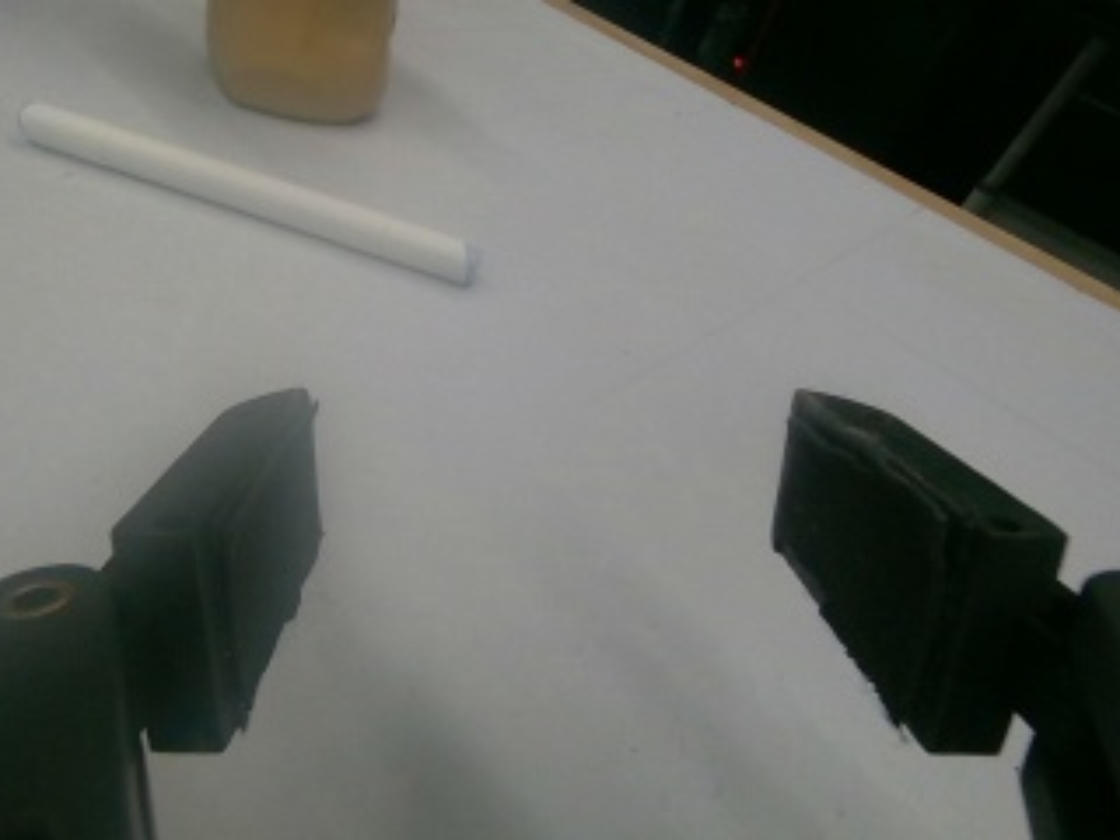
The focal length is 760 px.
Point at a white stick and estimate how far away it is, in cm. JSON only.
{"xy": [64, 131], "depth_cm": 22.9}
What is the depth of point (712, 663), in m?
0.156
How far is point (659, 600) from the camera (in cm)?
16.4
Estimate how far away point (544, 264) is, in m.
0.255
